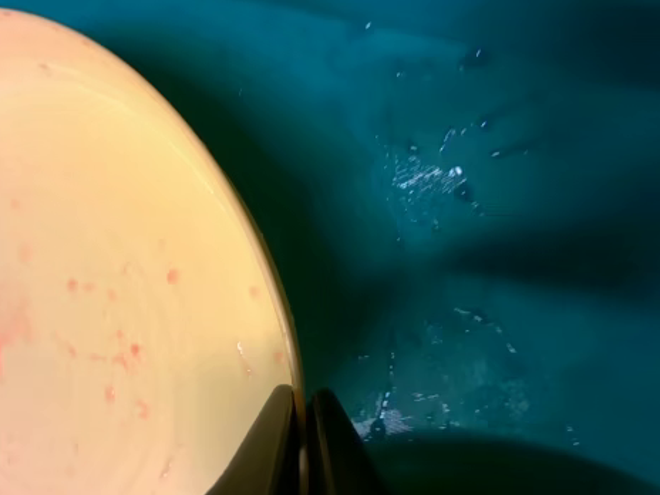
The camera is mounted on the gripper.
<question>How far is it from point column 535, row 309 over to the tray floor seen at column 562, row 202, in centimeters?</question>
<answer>approx. 2.5cm</answer>
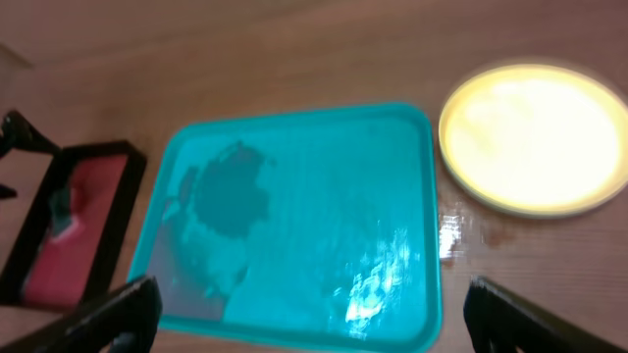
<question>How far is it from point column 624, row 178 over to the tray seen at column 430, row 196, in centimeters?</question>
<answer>approx. 17.6cm</answer>
